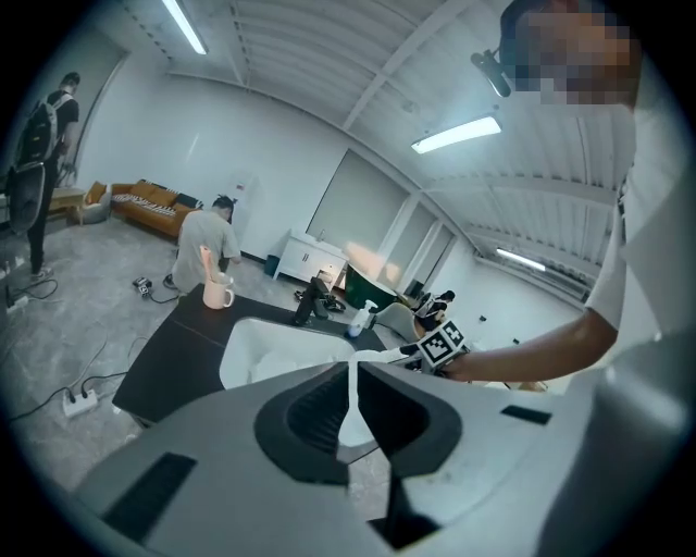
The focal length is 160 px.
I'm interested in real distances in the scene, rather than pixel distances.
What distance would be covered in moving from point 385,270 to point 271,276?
7.935ft

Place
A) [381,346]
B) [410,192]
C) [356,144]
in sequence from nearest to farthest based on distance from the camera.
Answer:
[381,346] < [356,144] < [410,192]

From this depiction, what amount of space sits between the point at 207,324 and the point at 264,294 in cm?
182.2

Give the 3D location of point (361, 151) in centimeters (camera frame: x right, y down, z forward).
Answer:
(19.1, -235.4, 257.5)

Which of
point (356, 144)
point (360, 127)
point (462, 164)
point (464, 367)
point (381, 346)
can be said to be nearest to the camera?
point (464, 367)

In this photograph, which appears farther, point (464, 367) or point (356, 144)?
point (356, 144)

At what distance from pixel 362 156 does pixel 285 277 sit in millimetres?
2642

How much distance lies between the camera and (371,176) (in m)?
2.833

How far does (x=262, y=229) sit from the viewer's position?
260.4cm

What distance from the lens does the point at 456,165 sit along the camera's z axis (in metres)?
2.014

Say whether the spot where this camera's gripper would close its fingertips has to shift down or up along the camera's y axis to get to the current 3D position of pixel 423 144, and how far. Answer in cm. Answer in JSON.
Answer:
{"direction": "up", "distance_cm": 174.0}

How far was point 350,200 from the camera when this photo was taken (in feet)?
9.545

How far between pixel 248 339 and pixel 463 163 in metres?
3.109

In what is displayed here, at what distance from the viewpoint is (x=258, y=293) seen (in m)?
1.970

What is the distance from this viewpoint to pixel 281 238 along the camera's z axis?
2774 millimetres

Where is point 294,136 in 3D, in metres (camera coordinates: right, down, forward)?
(-0.953, -2.393, 2.150)

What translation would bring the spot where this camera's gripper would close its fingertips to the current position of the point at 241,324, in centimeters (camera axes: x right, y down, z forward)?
(-35.0, 8.9, 34.0)

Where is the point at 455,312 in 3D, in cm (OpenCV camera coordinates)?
(316.3, 102.2, 446.5)

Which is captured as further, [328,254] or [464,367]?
[328,254]

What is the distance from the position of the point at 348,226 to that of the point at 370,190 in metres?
0.826

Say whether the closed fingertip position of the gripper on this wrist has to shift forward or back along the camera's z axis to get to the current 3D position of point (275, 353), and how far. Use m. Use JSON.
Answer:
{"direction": "forward", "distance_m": 0.358}

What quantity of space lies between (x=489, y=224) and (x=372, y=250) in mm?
2749

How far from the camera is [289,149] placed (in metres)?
2.223

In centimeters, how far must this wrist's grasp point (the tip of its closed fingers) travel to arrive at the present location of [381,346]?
69.5

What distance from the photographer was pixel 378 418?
0.077 metres

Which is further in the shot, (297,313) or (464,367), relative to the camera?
(297,313)

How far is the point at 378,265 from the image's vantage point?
3598 mm
